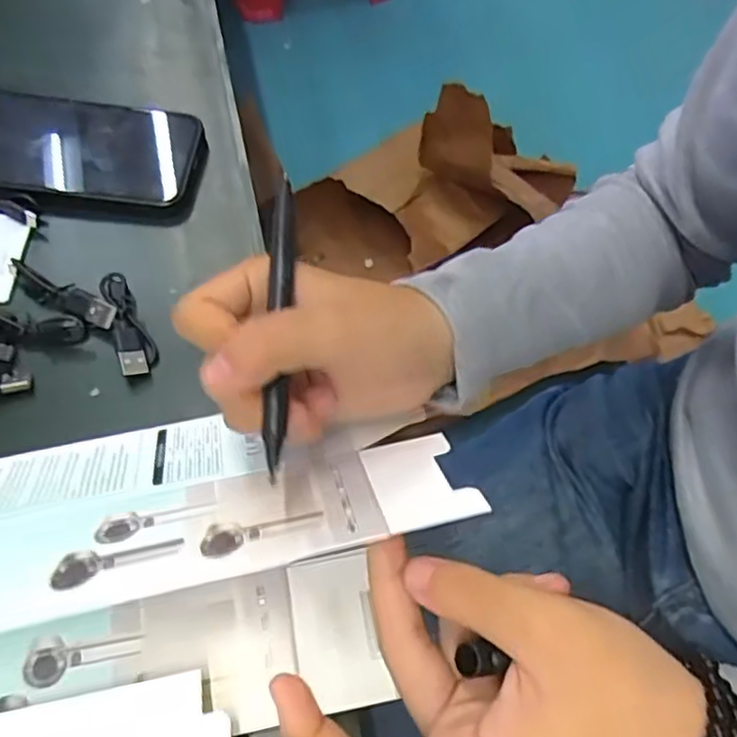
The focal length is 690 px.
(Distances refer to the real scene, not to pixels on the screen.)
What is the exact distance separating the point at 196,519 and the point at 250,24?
1622 millimetres

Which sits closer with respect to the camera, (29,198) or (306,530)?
(306,530)

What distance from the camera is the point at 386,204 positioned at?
123.6 centimetres

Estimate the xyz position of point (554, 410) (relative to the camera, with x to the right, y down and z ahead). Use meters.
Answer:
(0.128, 0.029, 0.473)

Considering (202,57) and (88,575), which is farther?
(202,57)

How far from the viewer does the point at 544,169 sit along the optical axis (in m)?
1.225

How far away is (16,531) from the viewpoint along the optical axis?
262 millimetres

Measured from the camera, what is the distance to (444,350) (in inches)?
11.19

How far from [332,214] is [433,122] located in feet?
0.839

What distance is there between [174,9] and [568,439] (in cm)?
40.0

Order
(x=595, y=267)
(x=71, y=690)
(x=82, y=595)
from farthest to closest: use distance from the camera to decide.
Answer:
(x=595, y=267) → (x=71, y=690) → (x=82, y=595)

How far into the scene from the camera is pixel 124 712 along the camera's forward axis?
9.73 inches

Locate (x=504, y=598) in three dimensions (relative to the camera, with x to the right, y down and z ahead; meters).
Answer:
(0.044, 0.074, 0.221)

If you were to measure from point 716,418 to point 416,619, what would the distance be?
23.3 centimetres

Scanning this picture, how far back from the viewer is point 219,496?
270 millimetres

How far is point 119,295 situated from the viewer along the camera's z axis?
36.3 centimetres

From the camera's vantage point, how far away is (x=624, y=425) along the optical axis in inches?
17.22

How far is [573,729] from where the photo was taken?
20.1 cm

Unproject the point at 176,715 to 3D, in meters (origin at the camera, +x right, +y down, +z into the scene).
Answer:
(-0.068, 0.123, 0.245)

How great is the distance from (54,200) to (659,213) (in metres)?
0.329

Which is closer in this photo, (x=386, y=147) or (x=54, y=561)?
(x=54, y=561)

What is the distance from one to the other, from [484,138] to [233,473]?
0.925 metres

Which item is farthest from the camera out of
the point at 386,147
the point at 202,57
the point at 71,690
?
the point at 386,147
